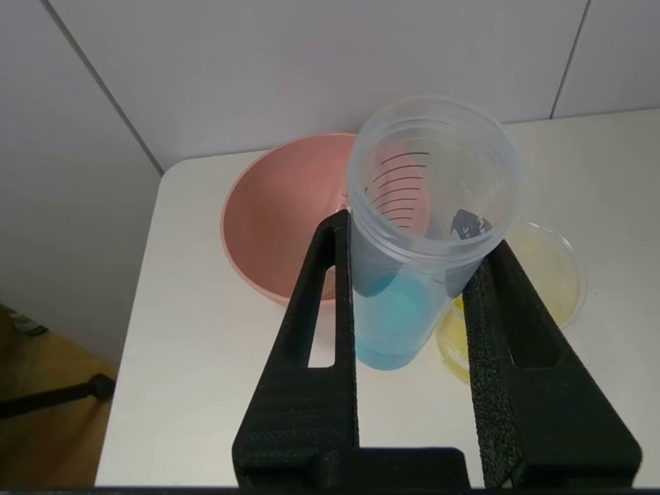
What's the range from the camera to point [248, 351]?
37.3 centimeters from the camera.
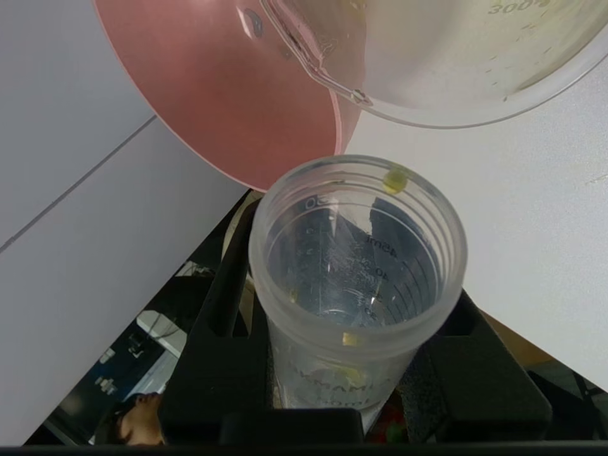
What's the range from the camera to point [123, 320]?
59.9 centimeters from the camera.
